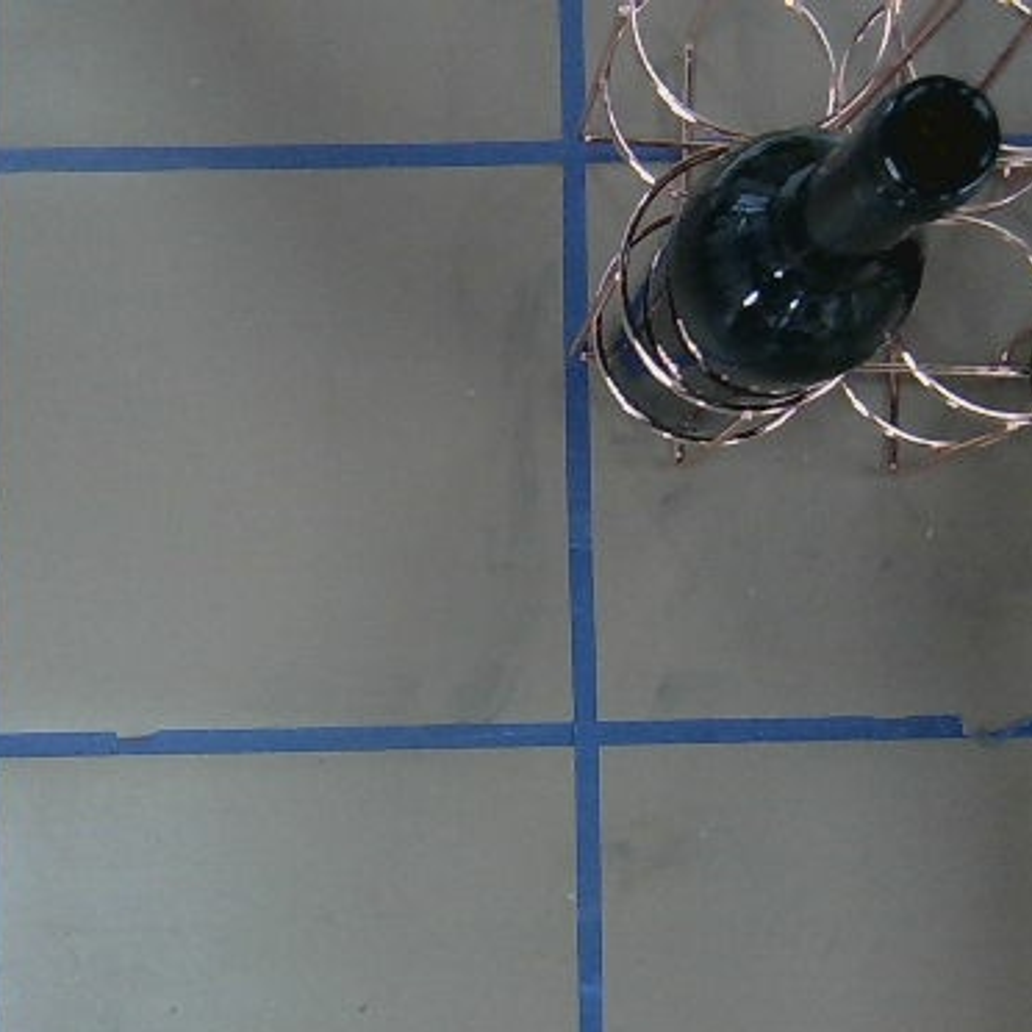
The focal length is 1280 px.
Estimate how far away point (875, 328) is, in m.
0.36
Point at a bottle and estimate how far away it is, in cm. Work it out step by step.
Position in the image: (783, 276)
Opposite edges: (692, 185), (907, 311)
Size in the image = √((907 − 692)² + (311 − 185)²) = 249 px
Actual size ≈ 7.0 cm
Depth = focal length × actual size / size in the image = 1280 × 7.0 / 249 = 36.0 cm
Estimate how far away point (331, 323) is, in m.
0.52
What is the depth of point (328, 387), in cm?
52.2
